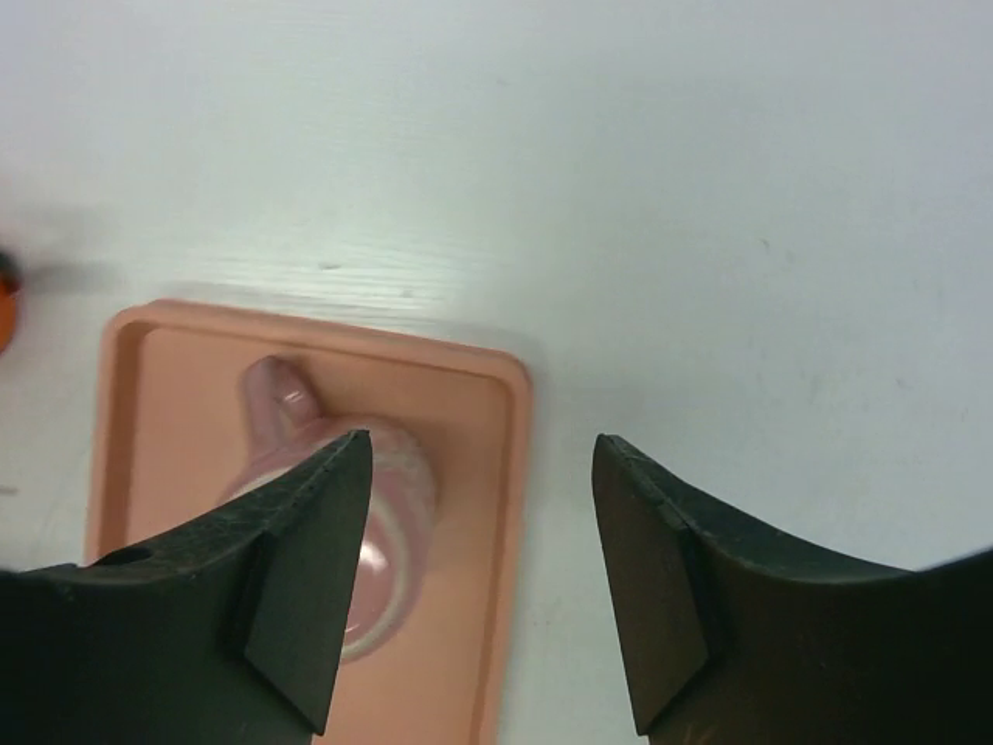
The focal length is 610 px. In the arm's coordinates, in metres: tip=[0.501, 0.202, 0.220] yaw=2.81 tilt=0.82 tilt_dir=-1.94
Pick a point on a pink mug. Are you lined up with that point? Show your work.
Pink mug: at (290, 427)
Going straight down, the gripper lands at: (474, 386)
Error right in the image ≈ -0.099 m
Error up in the image ≈ -0.020 m
Image right, in the arm's axes = (cos(yaw), sin(yaw)) = (cos(2.81), sin(2.81)) = (-0.946, 0.326)
Image up, in the arm's axes = (-sin(yaw), cos(yaw)) = (-0.326, -0.946)
Move = error right × image right + error up × image up = -0.099 × (-0.946, 0.326) + (-0.020) × (-0.326, -0.946) = (0.100, -0.013) m
New position = tip + move = (0.501, 0.202) + (0.100, -0.013) = (0.601, 0.189) m
Distance to move = √(0.100² + (-0.013)²) = 0.101 m
Lined up (within 0.02 m)? 0.101 ≥ 0.02, so no
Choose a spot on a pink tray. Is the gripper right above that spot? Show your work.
Pink tray: at (171, 449)
Going straight down, the gripper lands at: (474, 386)
Error right in the image ≈ -0.170 m
Error up in the image ≈ -0.035 m
Image right, in the arm's axes = (cos(yaw), sin(yaw)) = (cos(2.81), sin(2.81)) = (-0.946, 0.326)
Image up, in the arm's axes = (-sin(yaw), cos(yaw)) = (-0.326, -0.946)
Move = error right × image right + error up × image up = -0.170 × (-0.946, 0.326) + (-0.035) × (-0.326, -0.946) = (0.172, -0.022) m
New position = tip + move = (0.501, 0.202) + (0.172, -0.022) = (0.673, 0.180) m
Distance to move = √(0.172² + (-0.022)²) = 0.173 m
Lined up (within 0.02 m)? 0.173 ≥ 0.02, so no
